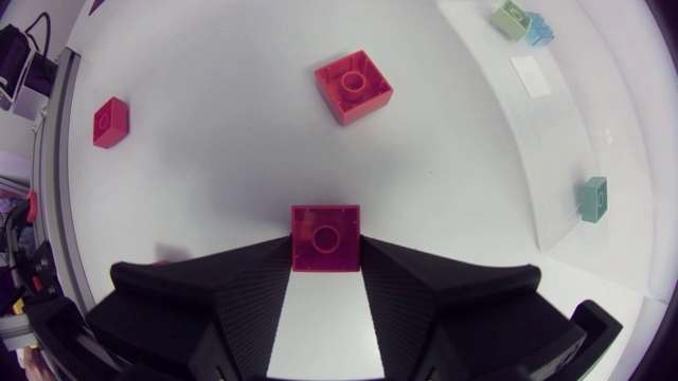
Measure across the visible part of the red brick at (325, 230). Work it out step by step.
Physical span ≈ 3.0 cm
Opposite edges: (325, 205), (325, 271)
Span in pixels = 271 - 205 = 66 px
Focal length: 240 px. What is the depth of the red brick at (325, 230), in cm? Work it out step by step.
Depth = focal length · physical span / span in pixels = 240 · 3.0 / 66 = 10.9 cm
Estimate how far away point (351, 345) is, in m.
0.124
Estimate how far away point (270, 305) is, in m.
0.075
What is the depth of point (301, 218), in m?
0.107
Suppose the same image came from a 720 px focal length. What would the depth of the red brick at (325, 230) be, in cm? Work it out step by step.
Depth = focal length · physical span / span in pixels = 720 · 3.0 / 66 = 32.7 cm
